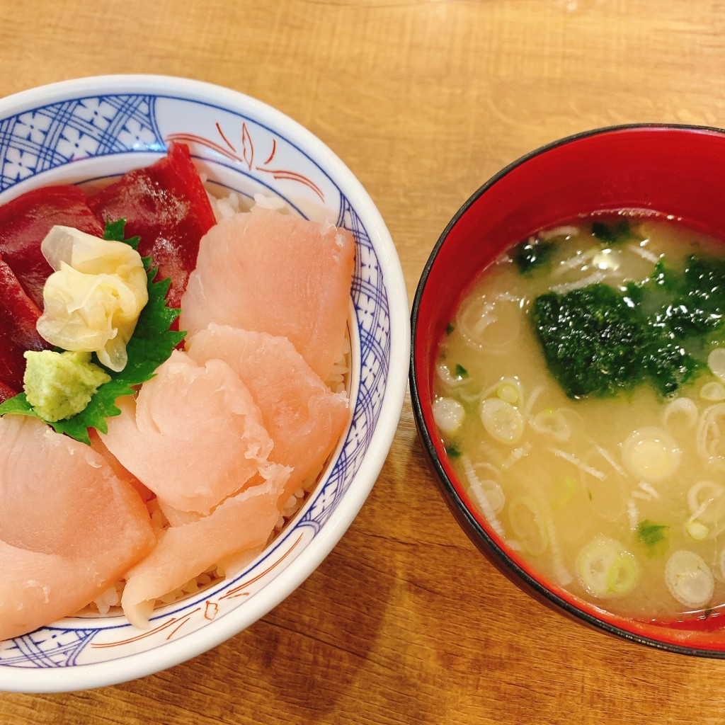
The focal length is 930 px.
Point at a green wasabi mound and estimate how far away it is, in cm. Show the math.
Pixel: (61, 383)
Edges: (24, 387), (110, 376)
Size in pixels = sqrt((110 - 24)^2 + (387 - 376)^2) = 87 px
Physical size ≈ 2.2 cm
Depth = focal length * physical size / size in pixels = 930 * 2.2 / 87 = 23.5 cm
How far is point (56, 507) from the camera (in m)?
0.229
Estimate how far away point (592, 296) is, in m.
0.273
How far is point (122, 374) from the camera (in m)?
0.246
